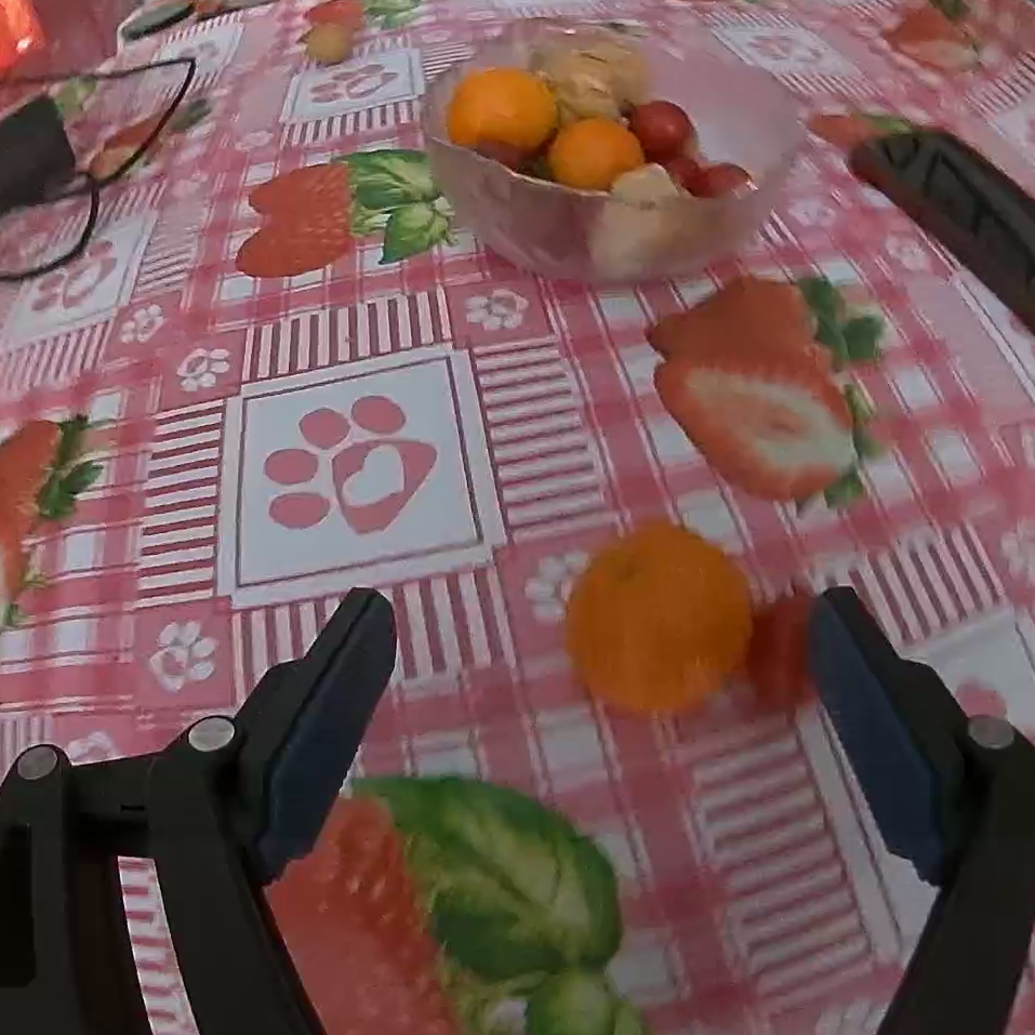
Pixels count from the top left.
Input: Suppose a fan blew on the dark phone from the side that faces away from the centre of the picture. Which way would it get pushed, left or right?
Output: Left
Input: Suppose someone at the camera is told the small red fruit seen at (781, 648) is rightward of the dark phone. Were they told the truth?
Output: No
